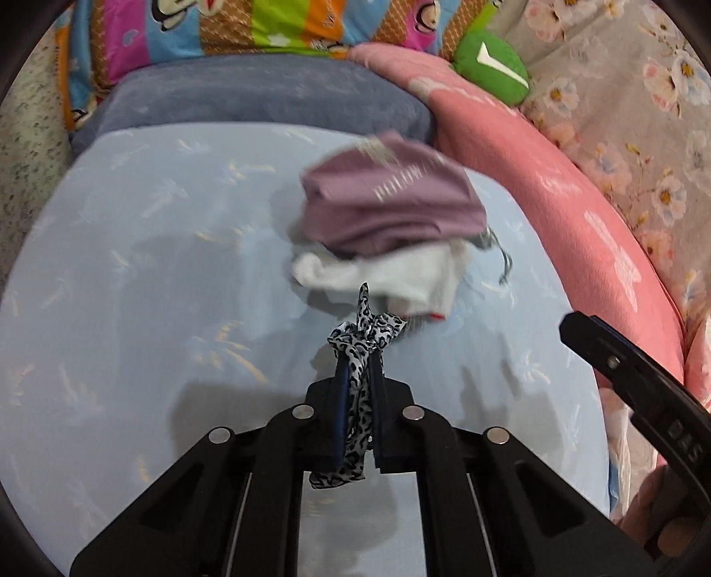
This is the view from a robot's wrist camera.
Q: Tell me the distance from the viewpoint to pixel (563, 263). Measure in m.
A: 0.39 meters
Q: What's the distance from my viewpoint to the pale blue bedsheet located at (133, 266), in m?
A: 0.15 meters
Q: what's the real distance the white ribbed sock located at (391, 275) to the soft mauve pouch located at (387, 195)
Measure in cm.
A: 5 centimeters
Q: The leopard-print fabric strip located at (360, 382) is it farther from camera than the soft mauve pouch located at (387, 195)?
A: Nope
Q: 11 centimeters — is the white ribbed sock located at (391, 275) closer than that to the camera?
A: Nope
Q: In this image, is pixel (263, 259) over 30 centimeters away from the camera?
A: Nope
